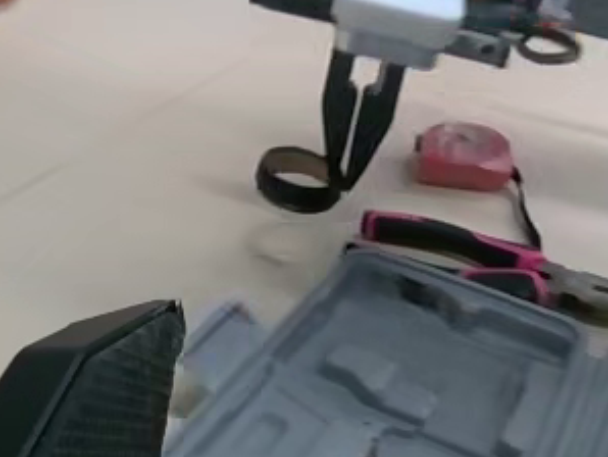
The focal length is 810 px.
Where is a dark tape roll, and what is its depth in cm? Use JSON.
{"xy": [305, 198], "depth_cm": 42.9}
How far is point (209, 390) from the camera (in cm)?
31.1
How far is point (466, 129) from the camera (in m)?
0.521
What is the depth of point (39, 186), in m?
0.441
